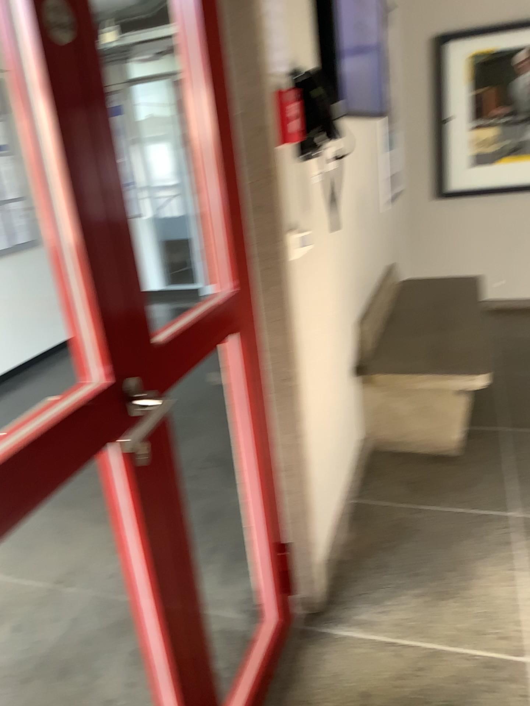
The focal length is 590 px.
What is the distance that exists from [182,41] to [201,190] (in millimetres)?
321

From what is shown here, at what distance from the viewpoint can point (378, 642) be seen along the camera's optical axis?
5.73ft

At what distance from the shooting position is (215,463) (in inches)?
111

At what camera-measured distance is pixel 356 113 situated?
14.5ft

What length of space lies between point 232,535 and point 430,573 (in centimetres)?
75

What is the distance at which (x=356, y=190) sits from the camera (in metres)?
2.86

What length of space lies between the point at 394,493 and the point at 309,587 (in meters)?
0.71

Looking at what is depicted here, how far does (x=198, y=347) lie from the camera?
1.27 meters

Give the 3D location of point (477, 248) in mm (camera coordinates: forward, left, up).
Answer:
(4539, -1629, 792)

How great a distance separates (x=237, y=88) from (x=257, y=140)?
0.41 feet

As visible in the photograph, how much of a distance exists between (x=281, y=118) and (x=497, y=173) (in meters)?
3.20

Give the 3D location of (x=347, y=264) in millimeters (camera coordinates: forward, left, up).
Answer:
(2604, -361, 381)

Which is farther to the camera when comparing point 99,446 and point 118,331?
point 118,331

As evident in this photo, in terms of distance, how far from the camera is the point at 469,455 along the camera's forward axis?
2.70 metres

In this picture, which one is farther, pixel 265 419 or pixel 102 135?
pixel 265 419

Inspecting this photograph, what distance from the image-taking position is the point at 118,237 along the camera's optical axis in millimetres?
942

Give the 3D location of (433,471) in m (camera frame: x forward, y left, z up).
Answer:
(2.59, -0.74, -0.53)

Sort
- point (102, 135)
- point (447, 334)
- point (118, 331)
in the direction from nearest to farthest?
point (102, 135) < point (118, 331) < point (447, 334)

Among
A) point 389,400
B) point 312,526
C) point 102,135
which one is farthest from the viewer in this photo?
point 389,400

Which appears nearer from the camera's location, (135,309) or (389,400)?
(135,309)

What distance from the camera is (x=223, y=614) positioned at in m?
1.92

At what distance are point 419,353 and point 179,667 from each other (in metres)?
1.87

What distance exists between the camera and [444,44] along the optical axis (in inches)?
163
